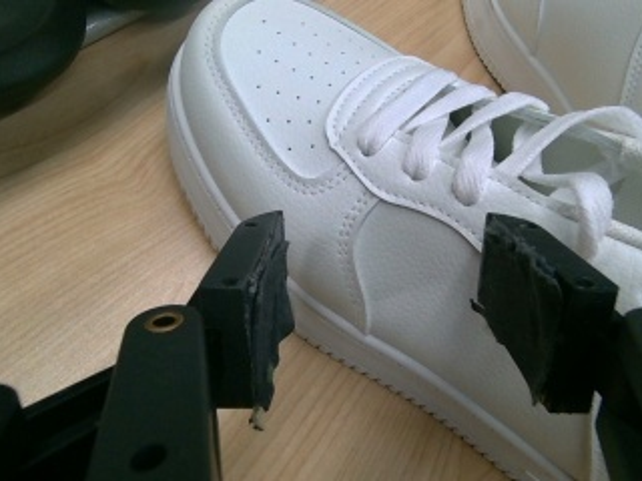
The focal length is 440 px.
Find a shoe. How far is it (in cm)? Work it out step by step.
Pixel: (309, 115)
Endpoints: (374, 376), (505, 96)
Apparent size = √((505 - 374)² + (376 - 96)²) = 309 px
Physical size ≈ 10.5 cm
Distance from the camera = focal length × physical size / apparent size = 440 × 10.5 / 309 = 15.0 cm
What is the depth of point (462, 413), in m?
0.15
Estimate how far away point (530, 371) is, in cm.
8.2
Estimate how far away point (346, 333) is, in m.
0.15
